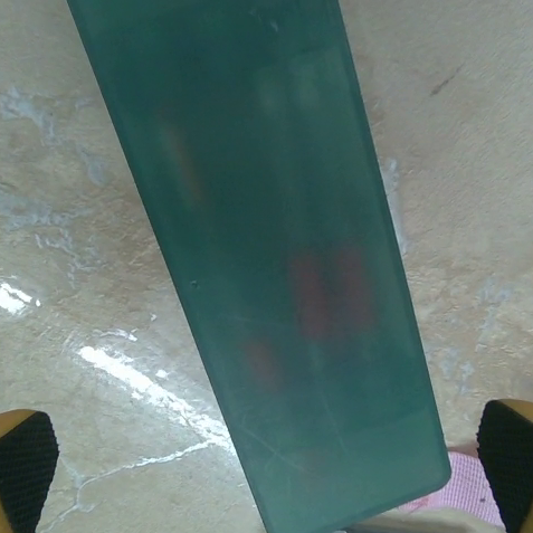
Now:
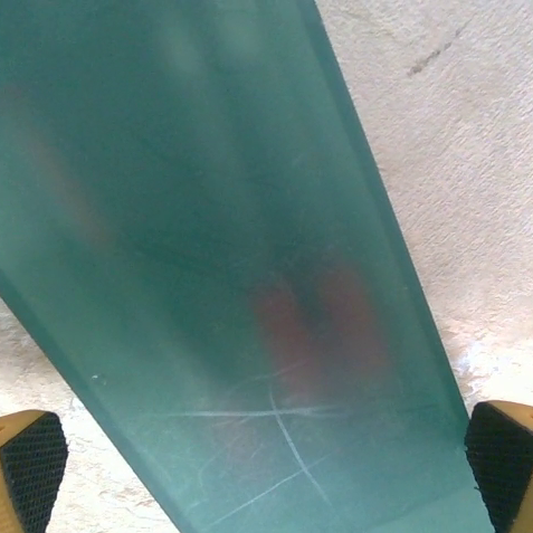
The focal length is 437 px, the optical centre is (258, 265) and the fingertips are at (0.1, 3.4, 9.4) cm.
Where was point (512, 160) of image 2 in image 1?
[499, 147]
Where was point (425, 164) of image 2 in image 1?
[444, 151]
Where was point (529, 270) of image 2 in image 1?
[518, 223]
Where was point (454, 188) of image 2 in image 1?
[463, 166]
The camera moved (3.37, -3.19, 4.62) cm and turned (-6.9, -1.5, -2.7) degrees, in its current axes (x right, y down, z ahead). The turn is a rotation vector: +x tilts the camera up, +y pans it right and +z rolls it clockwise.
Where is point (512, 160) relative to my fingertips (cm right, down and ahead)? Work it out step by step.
In image 1: (499, 147)
Lens distortion: small
With the camera's turn undone = (499, 147) rotated by (6.9, 1.5, 2.7) degrees = (531, 99)
Disparity in y = 99 - 160 = -61 px
Pixels from centre = 99 - 265 = -166 px
Depth = (focal length * move down - pixels from centre * move ahead) / disparity = (437 * (-3.19) - (-166) * 4.62) / (-61) = (-1394.03 - (-766.92)) / (-61) = -627.11 / (-61) = 10.3 cm
Right of the camera = (x - centre x) * depth / focal length = (512 - 258) * 10.3 / 437 = 6.0 cm
Down from the camera = (y - centre y) * depth / focal length = (160 - 265) * 10.3 / 437 = -2.5 cm
Offset = (right, down, depth) - fingertips = (6.0, -2.5, 10.3) - (0.1, 3.4, 9.4) = (5.9, -5.9, 0.9) cm
Between the fingers? no
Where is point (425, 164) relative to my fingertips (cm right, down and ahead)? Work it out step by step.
In image 1: (444, 151)
Lens distortion: small
With the camera's turn undone = (444, 151) rotated by (6.9, 1.5, 2.7) degrees = (472, 101)
Disparity in y = 101 - 164 = -63 px
Pixels from centre = 101 - 265 = -164 px
Depth = (focal length * move down - pixels from centre * move ahead) / disparity = (437 * (-3.19) - (-164) * 4.62) / (-63) = (-1394.03 - (-757.68)) / (-63) = -636.35 / (-63) = 10.1 cm
Right of the camera = (x - centre x) * depth / focal length = (425 - 258) * 10.1 / 437 = 3.9 cm
Down from the camera = (y - centre y) * depth / focal length = (164 - 265) * 10.1 / 437 = -2.3 cm
Offset = (right, down, depth) - fingertips = (3.9, -2.3, 10.1) - (0.1, 3.4, 9.4) = (3.8, -5.7, 0.7) cm
Between the fingers? no
